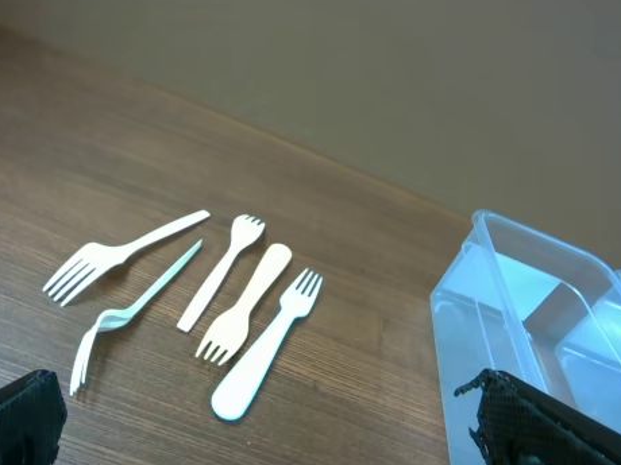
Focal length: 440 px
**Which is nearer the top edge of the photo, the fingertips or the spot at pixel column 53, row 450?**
The fingertips are closer to the top edge than the spot at pixel column 53, row 450.

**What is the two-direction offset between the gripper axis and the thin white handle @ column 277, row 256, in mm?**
Move the gripper 3 mm right and 120 mm down.

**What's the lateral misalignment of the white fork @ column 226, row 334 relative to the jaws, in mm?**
33 mm left, more or less.

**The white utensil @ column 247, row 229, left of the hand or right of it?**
Left, that's it.

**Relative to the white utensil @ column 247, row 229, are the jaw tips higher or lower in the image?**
The jaw tips are lower in the image.

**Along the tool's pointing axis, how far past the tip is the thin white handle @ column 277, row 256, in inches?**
Estimated 11.0 in.

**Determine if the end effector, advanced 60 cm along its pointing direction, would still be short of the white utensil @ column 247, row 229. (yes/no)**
No

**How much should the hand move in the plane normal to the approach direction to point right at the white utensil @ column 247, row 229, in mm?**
In the gripper's own frame, pointing the fingers straight at the white utensil @ column 247, row 229 calls for a shift of 24 mm left and 103 mm down.

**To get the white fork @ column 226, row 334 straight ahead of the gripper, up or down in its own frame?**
In the tool frame, the vertical direction toward the white fork @ column 226, row 334 is down.

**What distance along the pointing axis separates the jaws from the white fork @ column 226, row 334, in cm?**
17.7 cm more.

